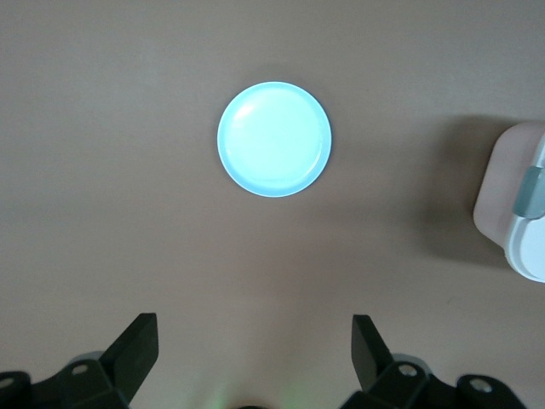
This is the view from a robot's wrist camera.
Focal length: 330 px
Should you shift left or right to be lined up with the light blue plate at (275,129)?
Easy: right.
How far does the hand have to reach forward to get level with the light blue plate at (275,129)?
That'd be 398 millimeters.
